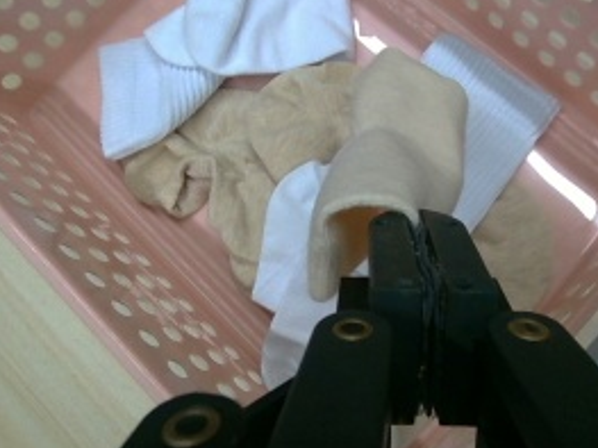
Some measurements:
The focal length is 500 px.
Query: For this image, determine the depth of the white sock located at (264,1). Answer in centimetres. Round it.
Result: 25
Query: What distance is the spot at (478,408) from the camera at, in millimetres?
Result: 75
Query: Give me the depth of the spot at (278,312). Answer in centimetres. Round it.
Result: 22
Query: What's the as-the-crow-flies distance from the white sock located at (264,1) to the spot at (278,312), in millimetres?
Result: 155
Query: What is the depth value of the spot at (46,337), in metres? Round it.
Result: 0.27
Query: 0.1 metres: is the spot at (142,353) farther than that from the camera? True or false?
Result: true
